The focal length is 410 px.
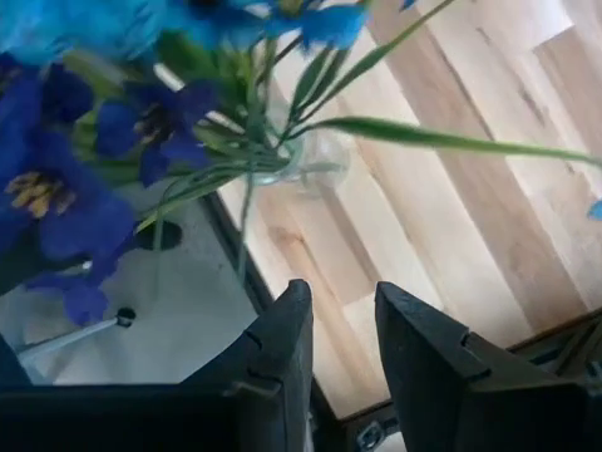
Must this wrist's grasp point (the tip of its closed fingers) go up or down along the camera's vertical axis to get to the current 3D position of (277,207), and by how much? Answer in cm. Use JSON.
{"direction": "up", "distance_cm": 3.5}

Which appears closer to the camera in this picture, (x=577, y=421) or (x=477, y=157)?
(x=577, y=421)

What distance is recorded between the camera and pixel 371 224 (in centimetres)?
34.6

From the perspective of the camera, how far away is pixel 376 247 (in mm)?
346

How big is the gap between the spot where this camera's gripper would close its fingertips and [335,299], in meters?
0.25

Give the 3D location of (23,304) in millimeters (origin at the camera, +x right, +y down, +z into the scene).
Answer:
(-951, 269, 1398)

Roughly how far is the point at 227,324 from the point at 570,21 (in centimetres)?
119.1

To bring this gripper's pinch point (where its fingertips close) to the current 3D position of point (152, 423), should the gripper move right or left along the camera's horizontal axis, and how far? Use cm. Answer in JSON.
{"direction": "left", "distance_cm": 2.7}

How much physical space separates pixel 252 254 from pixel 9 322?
1.45 meters

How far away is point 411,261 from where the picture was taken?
0.34 m

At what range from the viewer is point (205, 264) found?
1.31 meters

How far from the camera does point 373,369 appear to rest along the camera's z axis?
0.35 m

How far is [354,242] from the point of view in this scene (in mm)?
350

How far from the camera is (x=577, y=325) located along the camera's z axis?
1.003 feet

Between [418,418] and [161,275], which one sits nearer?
[418,418]

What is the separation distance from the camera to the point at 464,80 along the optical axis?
0.32 meters

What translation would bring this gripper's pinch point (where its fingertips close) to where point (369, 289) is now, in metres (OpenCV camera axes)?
(0.046, 0.037, 0.242)

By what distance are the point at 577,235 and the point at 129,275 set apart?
1.34 m

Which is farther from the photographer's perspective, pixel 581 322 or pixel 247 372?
pixel 581 322

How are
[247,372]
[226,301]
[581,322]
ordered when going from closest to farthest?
[247,372] < [581,322] < [226,301]

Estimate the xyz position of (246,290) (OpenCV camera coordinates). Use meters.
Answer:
(-0.049, 0.059, 0.371)

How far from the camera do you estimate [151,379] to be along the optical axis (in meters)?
1.38

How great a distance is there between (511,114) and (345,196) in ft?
0.48

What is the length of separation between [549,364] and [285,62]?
0.33 meters

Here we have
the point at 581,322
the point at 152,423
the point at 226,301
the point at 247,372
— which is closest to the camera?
the point at 152,423

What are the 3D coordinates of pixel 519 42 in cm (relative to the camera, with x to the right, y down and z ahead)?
(17.1, -14.3, 30.8)

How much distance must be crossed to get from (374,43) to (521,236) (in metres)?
0.20
